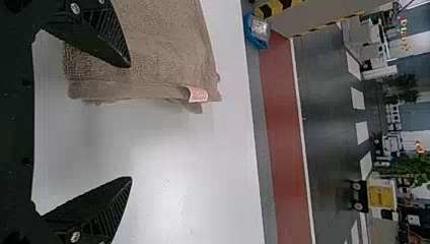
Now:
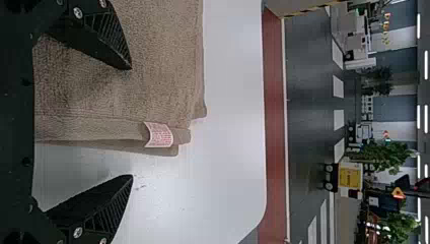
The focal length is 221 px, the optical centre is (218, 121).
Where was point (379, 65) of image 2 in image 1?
[402, 72]
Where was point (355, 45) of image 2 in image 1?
[372, 54]
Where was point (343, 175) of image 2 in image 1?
[373, 194]
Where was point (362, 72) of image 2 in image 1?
[383, 80]
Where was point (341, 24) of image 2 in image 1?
[354, 36]
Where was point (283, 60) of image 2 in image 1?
[295, 78]
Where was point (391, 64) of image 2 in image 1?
[416, 70]
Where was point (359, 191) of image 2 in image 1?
[394, 211]
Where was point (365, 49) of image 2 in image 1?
[383, 57]
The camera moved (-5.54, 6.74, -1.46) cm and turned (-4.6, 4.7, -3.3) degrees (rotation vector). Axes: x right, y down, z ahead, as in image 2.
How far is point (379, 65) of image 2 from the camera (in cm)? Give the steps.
In image 1: (402, 72)
Lens distortion: small
With the camera's turn undone = (402, 72) rotated by (4.6, -4.7, 3.3) degrees = (379, 67)
Parallax in y = 67 − 65 = 2 px, too small to triangulate
Estimated depth ≈ 1159.0 cm
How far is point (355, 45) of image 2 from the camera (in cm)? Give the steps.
In image 1: (372, 54)
Lens distortion: small
With the camera's turn undone = (372, 54) rotated by (4.6, -4.7, 3.3) degrees = (354, 47)
Parallax in y = 47 − 45 = 2 px, too small to triangulate
Estimated depth ≈ 687.9 cm
